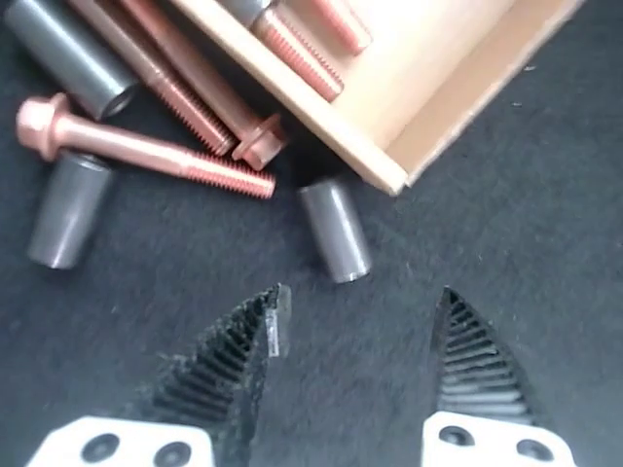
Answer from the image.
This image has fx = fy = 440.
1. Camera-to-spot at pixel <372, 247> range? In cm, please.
I'd estimate 17.4 centimeters.
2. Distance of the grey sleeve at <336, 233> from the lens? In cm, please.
About 16.0 centimeters.
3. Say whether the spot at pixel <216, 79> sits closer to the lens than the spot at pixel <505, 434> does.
No.
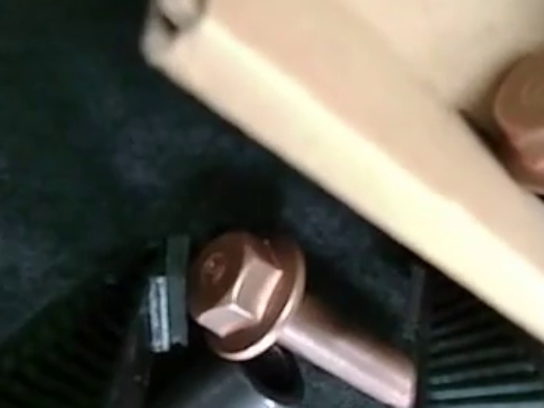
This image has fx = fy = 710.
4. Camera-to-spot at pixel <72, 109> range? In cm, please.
I'd estimate 11.6 centimeters.
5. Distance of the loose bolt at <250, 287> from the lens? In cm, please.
About 11.8 centimeters.
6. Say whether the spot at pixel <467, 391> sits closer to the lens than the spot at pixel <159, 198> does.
Yes.
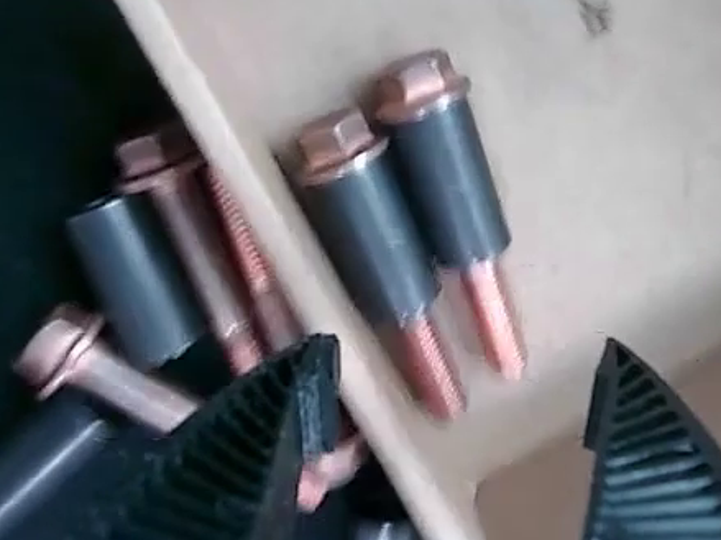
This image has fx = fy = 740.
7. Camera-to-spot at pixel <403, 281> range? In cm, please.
I'd estimate 17.2 centimeters.
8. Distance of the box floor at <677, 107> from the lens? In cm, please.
About 18.5 centimeters.
